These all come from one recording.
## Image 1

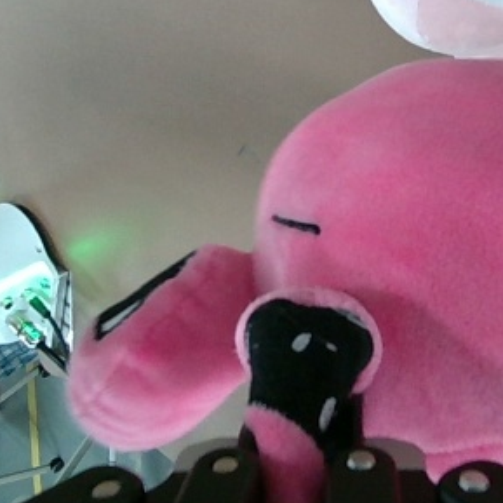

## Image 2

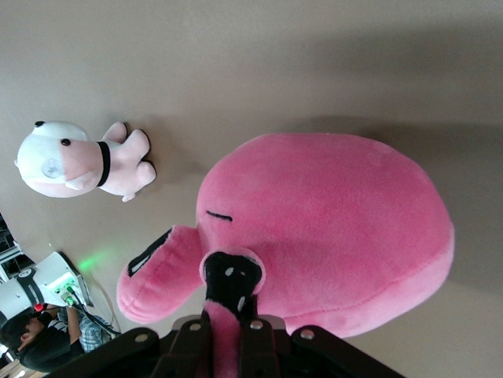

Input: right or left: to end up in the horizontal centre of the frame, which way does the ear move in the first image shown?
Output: right
